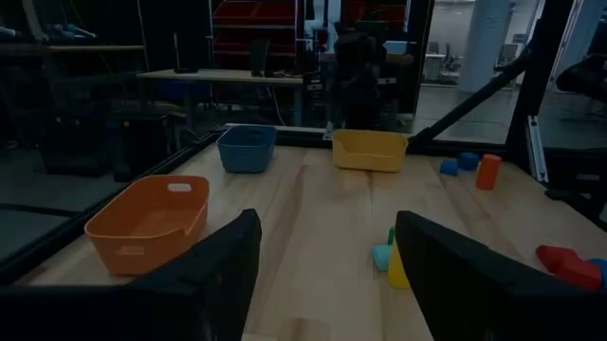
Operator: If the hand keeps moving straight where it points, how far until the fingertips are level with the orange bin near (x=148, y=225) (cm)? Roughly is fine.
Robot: 27
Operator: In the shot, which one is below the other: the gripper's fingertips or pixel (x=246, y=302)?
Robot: pixel (x=246, y=302)
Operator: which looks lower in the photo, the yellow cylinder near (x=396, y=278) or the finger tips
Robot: the yellow cylinder near (x=396, y=278)
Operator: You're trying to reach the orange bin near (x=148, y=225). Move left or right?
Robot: left
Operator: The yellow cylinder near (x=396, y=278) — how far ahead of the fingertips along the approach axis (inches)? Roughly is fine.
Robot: 7
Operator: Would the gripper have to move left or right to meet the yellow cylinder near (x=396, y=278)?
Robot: right
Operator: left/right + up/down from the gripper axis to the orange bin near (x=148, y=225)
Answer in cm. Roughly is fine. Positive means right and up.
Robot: -23, -15
